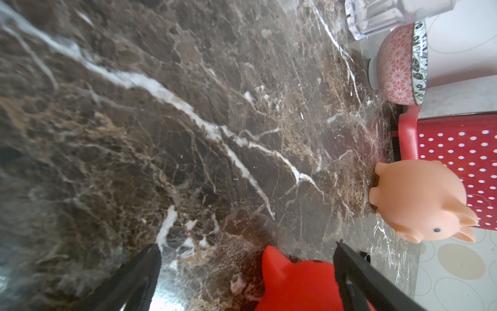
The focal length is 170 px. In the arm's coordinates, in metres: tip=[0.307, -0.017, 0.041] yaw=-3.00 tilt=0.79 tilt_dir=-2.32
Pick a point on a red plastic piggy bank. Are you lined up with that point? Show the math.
Red plastic piggy bank: pixel (301, 285)
Going straight down, the gripper lands at: (216, 232)
Offset right in the image ≈ 0.042 m
Offset up in the image ≈ -0.032 m
Image right, in the arm's axes = (cos(yaw), sin(yaw)) = (cos(-3.00), sin(-3.00)) = (-0.990, -0.141)
Image up, in the arm's axes = (-sin(yaw), cos(yaw)) = (0.141, -0.990)
Move = offset right * image right + offset up * image up = 0.042 * (-0.990, -0.141) + (-0.032) * (0.141, -0.990) = (-0.046, 0.026) m
New position = tip + move = (0.307, -0.017) + (-0.046, 0.026) = (0.261, 0.009) m
Length of the move = sqrt((-0.046)^2 + 0.026^2) = 0.053 m
Lined up (within 0.02 m)? 0.053 >= 0.02, so no
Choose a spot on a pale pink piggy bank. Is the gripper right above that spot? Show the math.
Pale pink piggy bank: pixel (418, 197)
Going straight down, the gripper lands at: (216, 232)
Offset right in the image ≈ 0.284 m
Offset up in the image ≈ -0.006 m, after correcting for the viewing angle (in raw pixels, the point is above the landing spot)
Image right, in the arm's axes = (cos(yaw), sin(yaw)) = (cos(-3.00), sin(-3.00)) = (-0.990, -0.141)
Image up, in the arm's axes = (-sin(yaw), cos(yaw)) = (0.141, -0.990)
Move = offset right * image right + offset up * image up = 0.284 * (-0.990, -0.141) + (-0.006) * (0.141, -0.990) = (-0.282, -0.034) m
New position = tip + move = (0.307, -0.017) + (-0.282, -0.034) = (0.025, -0.051) m
Length of the move = sqrt((-0.282)^2 + (-0.034)^2) = 0.284 m
Lined up (within 0.02 m)? 0.284 >= 0.02, so no
